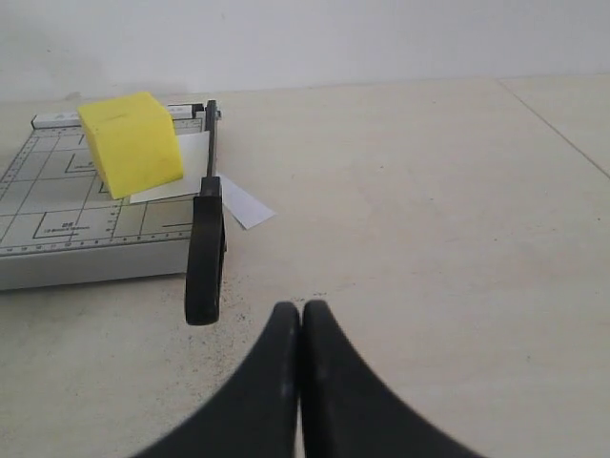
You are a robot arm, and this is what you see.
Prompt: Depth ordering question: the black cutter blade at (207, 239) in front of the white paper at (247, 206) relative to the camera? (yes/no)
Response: yes

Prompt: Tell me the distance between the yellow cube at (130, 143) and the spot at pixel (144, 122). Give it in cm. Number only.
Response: 2.0

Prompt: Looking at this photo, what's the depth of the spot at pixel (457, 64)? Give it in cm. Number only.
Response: 67.1

